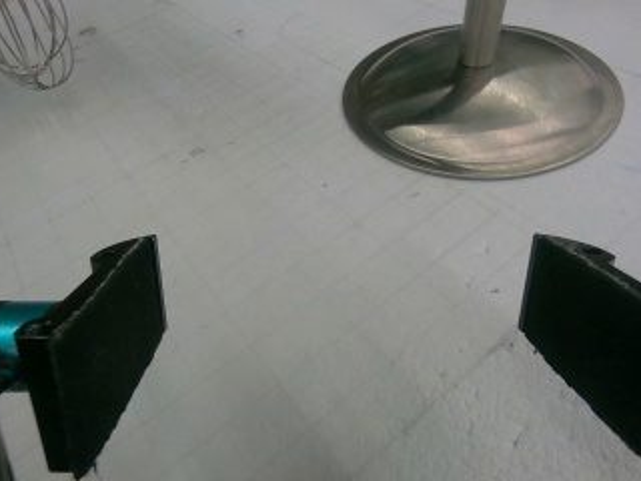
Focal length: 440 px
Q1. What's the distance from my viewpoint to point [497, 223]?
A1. Approximately 19.2 cm.

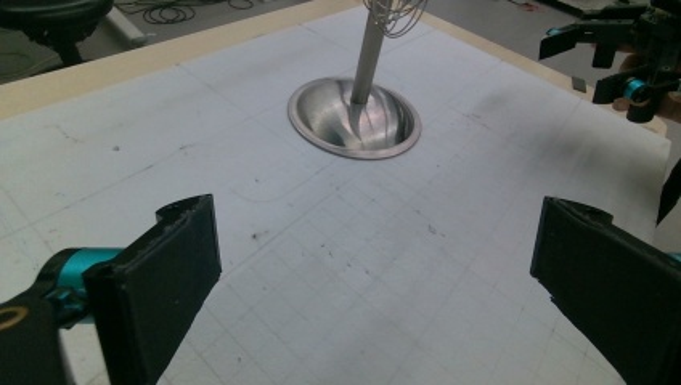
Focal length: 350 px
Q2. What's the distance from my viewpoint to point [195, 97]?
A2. Approximately 36.7 cm.

